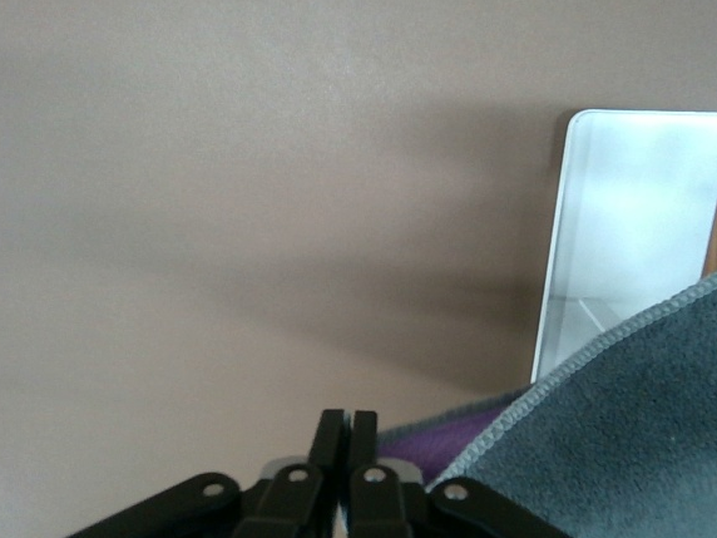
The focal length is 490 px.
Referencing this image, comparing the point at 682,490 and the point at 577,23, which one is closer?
the point at 682,490

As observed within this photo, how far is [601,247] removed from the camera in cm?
29.9

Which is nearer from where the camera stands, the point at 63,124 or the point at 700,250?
the point at 700,250

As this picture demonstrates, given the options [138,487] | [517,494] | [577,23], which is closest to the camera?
[517,494]

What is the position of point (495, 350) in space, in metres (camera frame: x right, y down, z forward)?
(0.096, 0.057, 0.336)

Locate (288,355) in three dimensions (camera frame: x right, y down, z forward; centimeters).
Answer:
(-5.2, 6.4, 36.3)

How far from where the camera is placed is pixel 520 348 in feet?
1.091

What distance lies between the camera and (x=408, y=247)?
0.323 meters

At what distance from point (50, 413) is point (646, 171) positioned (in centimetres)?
48.6

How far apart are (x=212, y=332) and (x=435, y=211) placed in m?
0.188

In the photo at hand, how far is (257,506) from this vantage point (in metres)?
0.107

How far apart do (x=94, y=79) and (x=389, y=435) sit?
300 millimetres

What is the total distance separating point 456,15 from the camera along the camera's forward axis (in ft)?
0.908

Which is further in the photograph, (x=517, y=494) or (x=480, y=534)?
(x=517, y=494)

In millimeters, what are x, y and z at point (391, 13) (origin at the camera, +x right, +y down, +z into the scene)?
(19, -149, 282)

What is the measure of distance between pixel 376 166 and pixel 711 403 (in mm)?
215

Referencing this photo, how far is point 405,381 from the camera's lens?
35.5 cm

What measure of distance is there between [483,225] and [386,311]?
8.9 centimetres

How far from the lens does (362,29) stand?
287mm

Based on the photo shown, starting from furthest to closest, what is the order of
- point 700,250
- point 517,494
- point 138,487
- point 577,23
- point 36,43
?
point 138,487 > point 36,43 > point 700,250 > point 577,23 > point 517,494

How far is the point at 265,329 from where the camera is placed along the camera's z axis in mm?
360

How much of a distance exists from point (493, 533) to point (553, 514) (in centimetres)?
9.2

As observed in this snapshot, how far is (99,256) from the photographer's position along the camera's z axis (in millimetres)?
363
